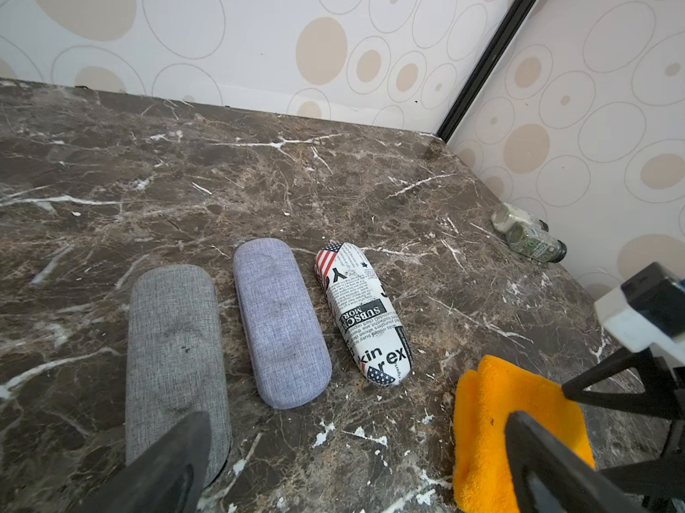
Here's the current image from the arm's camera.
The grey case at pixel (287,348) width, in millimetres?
I'd estimate 60 millimetres.
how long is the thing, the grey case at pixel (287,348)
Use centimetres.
Looks like 15.6 centimetres.
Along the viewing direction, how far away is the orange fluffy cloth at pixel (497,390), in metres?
0.282 metres.
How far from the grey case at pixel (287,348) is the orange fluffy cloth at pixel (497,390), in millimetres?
~202 millimetres
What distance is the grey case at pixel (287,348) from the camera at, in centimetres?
About 24.3 centimetres.
